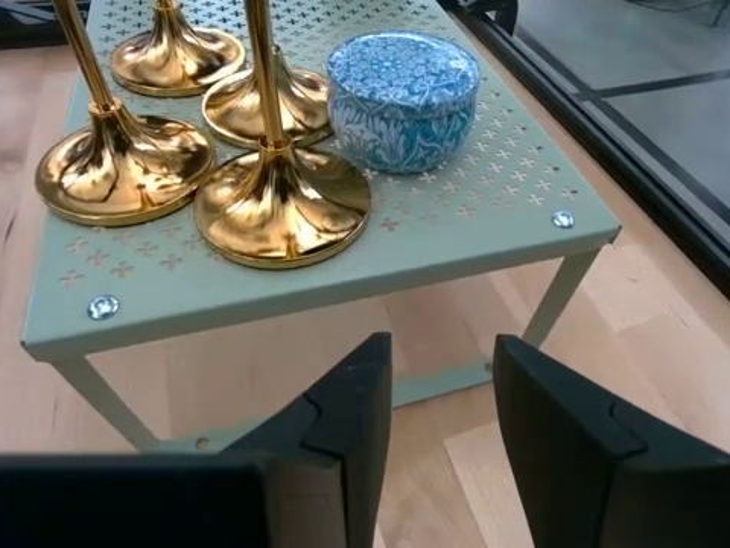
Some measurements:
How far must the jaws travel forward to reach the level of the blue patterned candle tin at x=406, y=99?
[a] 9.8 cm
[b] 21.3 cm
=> [a] 9.8 cm
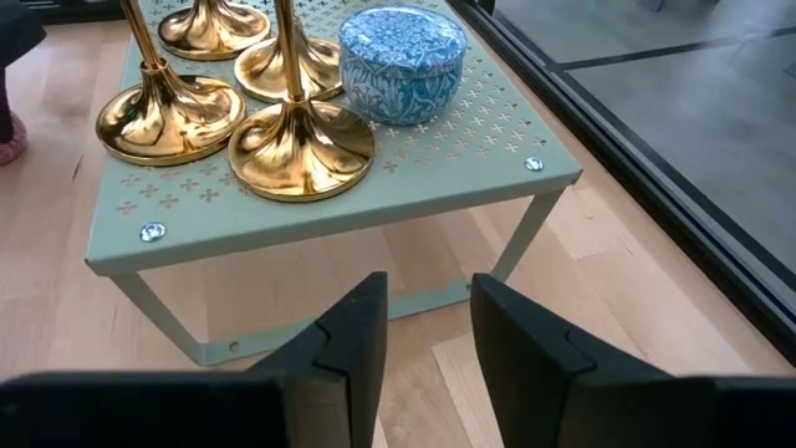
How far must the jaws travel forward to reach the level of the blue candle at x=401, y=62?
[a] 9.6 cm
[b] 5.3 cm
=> [a] 9.6 cm
